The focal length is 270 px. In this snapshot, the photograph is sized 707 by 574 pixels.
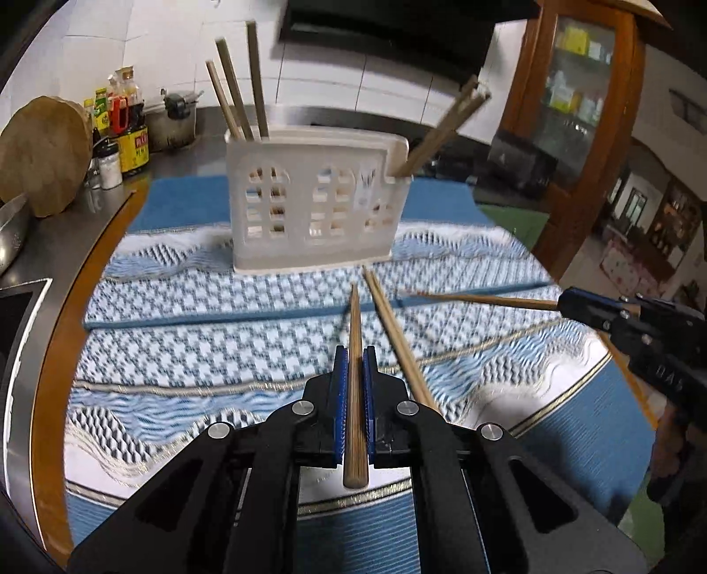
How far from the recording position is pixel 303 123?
0.915 m

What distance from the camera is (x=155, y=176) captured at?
48.8 centimetres

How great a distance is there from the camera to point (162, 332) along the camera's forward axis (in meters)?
0.199

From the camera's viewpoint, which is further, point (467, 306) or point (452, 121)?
point (467, 306)

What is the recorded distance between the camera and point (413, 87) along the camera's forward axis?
94.5 cm

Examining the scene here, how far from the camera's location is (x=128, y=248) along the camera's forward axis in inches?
10.30

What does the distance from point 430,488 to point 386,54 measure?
1193 millimetres

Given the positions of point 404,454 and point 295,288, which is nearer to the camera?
point 404,454

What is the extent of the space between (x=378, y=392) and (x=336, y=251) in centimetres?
22.3

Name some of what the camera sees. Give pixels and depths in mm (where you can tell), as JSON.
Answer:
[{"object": "round wooden block", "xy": [42, 155]}, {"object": "white plastic utensil holder", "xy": [316, 201], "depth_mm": 245}, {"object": "pot", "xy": [175, 119], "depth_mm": 549}, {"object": "blue patterned cloth", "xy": [212, 336], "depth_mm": 212}]

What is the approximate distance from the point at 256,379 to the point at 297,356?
41 millimetres

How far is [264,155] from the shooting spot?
197mm

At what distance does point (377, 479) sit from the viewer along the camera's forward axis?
15.2cm

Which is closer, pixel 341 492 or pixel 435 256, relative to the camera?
pixel 341 492

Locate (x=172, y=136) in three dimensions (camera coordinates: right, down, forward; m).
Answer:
(-0.567, -0.462, 0.606)

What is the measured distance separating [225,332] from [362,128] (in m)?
1.058

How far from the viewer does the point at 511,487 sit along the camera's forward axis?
4.0cm

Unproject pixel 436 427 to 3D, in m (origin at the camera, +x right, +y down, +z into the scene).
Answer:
(0.022, 0.040, 0.067)
